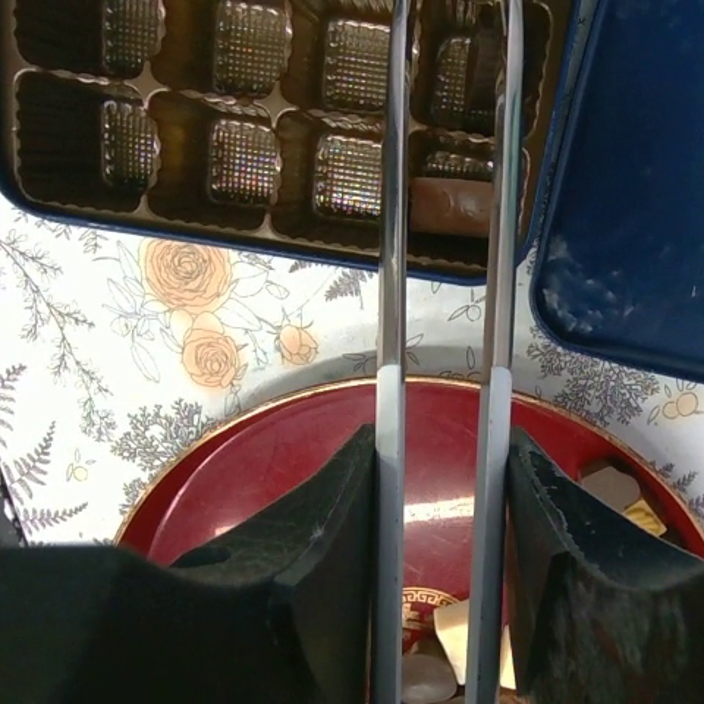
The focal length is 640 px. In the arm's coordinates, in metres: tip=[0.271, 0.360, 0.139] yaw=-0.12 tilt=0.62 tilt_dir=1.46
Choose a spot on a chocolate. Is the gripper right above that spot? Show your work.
Chocolate: pixel (451, 201)
Where the gripper would land: (450, 325)
Gap right in the picture ≈ 0.001 m
Gap up in the picture ≈ 0.052 m
Picture right, in the arm's axes = (cos(yaw), sin(yaw)) = (cos(-0.12), sin(-0.12)) = (0.993, -0.120)
Picture up, in the arm's axes = (-sin(yaw), cos(yaw)) = (0.120, 0.993)
Move = gap right × picture right + gap up × picture up = 0.001 × (0.993, -0.120) + 0.052 × (0.120, 0.993) = (0.007, 0.052) m
Target = tip + move = (0.271, 0.360) + (0.007, 0.052) = (0.278, 0.412) m
Length of the move = √(0.007² + 0.052²) = 0.052 m
Lined up (within 0.02 m)? 0.052 ≥ 0.02, so no
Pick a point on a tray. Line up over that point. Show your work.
Tray: pixel (182, 113)
Where the gripper would land: (450, 325)
Gap right in the picture ≈ -0.095 m
Gap up in the picture ≈ 0.084 m
Picture right, in the arm's axes = (cos(yaw), sin(yaw)) = (cos(-0.12), sin(-0.12)) = (0.993, -0.120)
Picture up, in the arm's axes = (-sin(yaw), cos(yaw)) = (0.120, 0.993)
Move = gap right × picture right + gap up × picture up = -0.095 × (0.993, -0.120) + 0.084 × (0.120, 0.993) = (-0.084, 0.095) m
Target = tip + move = (0.271, 0.360) + (-0.084, 0.095) = (0.187, 0.455) m
Length of the move = √((-0.084)² + 0.095²) = 0.127 m
Lined up to begin with (within 0.02 m)? 0.127 ≥ 0.02, so no
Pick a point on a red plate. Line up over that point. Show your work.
Red plate: pixel (251, 461)
Where the gripper would land: (450, 325)
Gap right in the picture ≈ -0.092 m
Gap up in the picture ≈ -0.062 m
Picture right, in the arm's axes = (cos(yaw), sin(yaw)) = (cos(-0.12), sin(-0.12)) = (0.993, -0.120)
Picture up, in the arm's axes = (-sin(yaw), cos(yaw)) = (0.120, 0.993)
Move = gap right × picture right + gap up × picture up = -0.092 × (0.993, -0.120) + (-0.062) × (0.120, 0.993) = (-0.099, -0.051) m
Target = tip + move = (0.271, 0.360) + (-0.099, -0.051) = (0.172, 0.309) m
Length of the move = √((-0.099)² + (-0.051)²) = 0.111 m
Lined up to begin with (within 0.02 m)? 0.111 ≥ 0.02, so no
